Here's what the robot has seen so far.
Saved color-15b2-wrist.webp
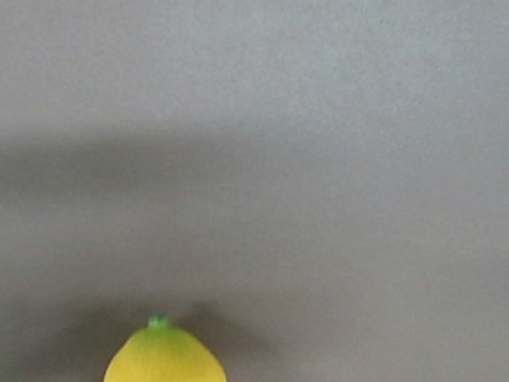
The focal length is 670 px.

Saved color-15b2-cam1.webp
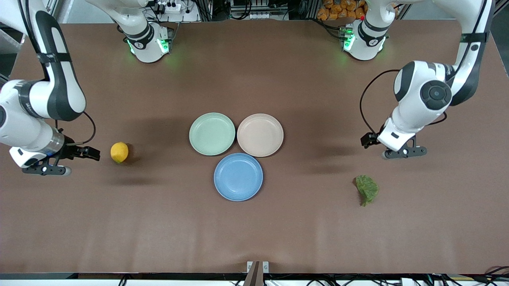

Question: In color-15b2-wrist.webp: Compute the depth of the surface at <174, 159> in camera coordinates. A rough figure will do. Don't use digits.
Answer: Thirty-two centimetres

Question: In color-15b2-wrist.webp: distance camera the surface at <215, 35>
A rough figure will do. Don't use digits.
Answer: Thirty-one centimetres

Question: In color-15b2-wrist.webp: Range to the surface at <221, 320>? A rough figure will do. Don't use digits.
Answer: Thirty-three centimetres

